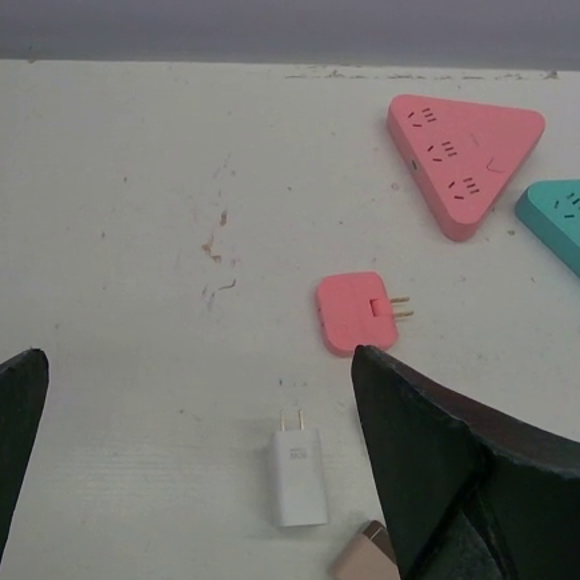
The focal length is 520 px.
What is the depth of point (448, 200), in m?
0.44
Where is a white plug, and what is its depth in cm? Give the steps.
Pixel: (296, 448)
Endpoints: (292, 430), (302, 524)
Size in the image = sqrt((302 - 292)^2 + (524 - 430)^2) = 95 px
Actual size: about 5.4 cm
Distance = focal length * actual size / size in the image = 520 * 5.4 / 95 = 29.6 cm
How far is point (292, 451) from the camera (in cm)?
32.1
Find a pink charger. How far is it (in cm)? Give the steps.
Pixel: (356, 311)
Endpoints: (320, 319), (394, 306)
Size in the image = sqrt((394 - 320)^2 + (319 - 306)^2) = 75 px
Actual size: about 6.0 cm
Distance = focal length * actual size / size in the image = 520 * 6.0 / 75 = 41.6 cm
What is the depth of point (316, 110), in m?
0.52
